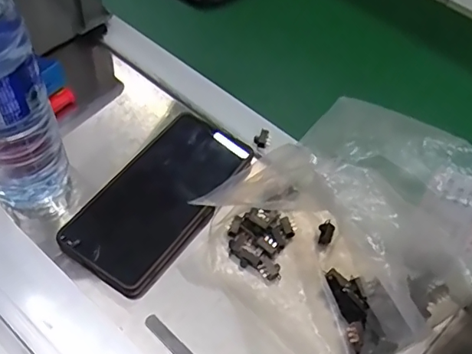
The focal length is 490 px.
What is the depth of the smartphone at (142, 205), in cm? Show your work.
Edges: (218, 130), (92, 272)
Actual span parallel to the image plane: about 15.3 cm
Apparent span = sqrt((218 - 92)^2 + (272 - 130)^2) = 190 px
Distance from the camera = focal length * actual span / apparent span = 490 * 15.3 / 190 = 39.5 cm
